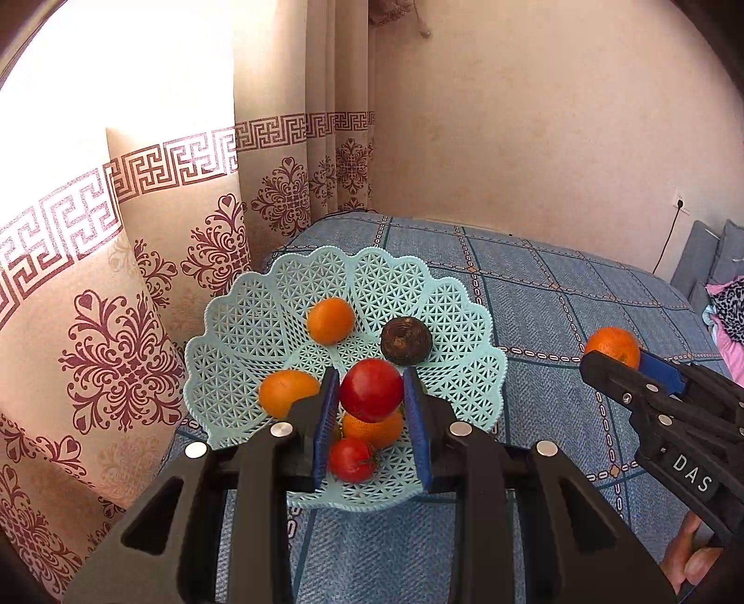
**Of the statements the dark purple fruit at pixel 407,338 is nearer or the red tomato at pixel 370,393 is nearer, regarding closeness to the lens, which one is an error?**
the dark purple fruit is nearer

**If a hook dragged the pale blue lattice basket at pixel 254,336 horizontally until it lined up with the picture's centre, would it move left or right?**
right

